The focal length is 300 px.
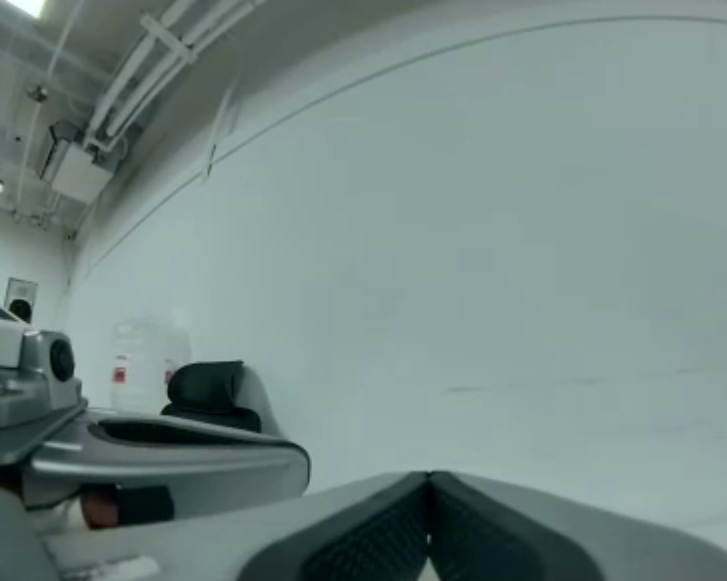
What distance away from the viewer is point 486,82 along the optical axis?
731 mm

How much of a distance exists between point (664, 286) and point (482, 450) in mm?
494

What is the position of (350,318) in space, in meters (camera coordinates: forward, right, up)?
(0.769, -0.034, -0.070)

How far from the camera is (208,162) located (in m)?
1.489

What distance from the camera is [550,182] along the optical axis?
1.879 ft

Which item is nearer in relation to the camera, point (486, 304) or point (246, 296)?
point (486, 304)

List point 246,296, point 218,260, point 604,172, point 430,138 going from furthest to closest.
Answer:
point 218,260, point 246,296, point 430,138, point 604,172

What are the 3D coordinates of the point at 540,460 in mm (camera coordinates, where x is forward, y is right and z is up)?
(456, 328, -326)

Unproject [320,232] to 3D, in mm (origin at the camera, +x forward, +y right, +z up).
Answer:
(901, -128, 170)

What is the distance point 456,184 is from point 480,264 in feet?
0.727

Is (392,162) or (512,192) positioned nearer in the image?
(512,192)

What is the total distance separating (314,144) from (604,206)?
0.922 meters

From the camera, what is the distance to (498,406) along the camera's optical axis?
1.731 feet

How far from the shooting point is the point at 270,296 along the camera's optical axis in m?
0.956

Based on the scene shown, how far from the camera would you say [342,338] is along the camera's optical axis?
2.522 ft

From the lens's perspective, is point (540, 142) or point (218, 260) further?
point (218, 260)

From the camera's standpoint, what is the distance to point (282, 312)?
2.988ft

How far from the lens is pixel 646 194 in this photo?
449 mm

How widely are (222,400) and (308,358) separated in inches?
11.86

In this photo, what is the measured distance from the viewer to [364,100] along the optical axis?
96.9cm

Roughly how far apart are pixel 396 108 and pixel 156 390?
132.0cm

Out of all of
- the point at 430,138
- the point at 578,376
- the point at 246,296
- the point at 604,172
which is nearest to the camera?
the point at 578,376

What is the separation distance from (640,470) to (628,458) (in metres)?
0.035
